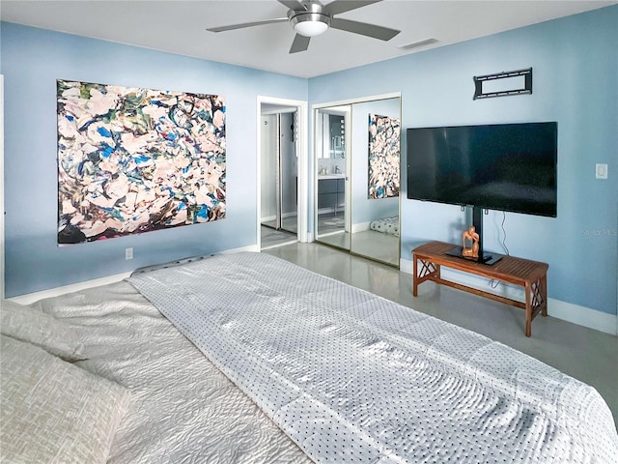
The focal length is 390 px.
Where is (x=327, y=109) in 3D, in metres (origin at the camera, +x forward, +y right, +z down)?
(5.50, 0.27, -1.73)

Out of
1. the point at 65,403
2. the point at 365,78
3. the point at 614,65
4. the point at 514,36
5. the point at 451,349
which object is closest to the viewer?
the point at 65,403

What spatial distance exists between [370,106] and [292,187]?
2.82 meters

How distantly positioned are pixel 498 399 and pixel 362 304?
0.83 meters

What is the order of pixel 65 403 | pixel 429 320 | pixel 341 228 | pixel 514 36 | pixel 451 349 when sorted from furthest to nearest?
pixel 341 228
pixel 514 36
pixel 429 320
pixel 451 349
pixel 65 403

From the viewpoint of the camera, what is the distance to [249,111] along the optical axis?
16.4 ft

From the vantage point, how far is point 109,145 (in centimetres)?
384

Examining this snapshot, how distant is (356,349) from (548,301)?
268 cm

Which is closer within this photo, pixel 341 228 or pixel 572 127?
pixel 572 127

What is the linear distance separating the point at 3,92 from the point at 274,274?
111 inches

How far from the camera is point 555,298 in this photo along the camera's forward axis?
337 centimetres

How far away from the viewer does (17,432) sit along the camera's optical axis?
86cm

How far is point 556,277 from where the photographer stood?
3.35 m

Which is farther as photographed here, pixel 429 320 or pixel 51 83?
pixel 51 83

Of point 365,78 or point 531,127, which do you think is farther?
point 365,78

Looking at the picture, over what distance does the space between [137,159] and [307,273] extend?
2554mm

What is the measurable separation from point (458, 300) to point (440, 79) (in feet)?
7.36

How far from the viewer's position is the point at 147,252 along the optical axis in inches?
169

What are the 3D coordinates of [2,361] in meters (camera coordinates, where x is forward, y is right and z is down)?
(1.03, -0.82, 0.34)

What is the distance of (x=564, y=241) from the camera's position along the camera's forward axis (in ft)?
10.8

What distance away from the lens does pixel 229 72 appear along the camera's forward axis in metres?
4.73

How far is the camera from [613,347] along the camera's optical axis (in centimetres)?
282

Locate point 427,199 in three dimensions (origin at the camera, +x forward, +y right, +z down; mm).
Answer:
(3979, 1211, -331)
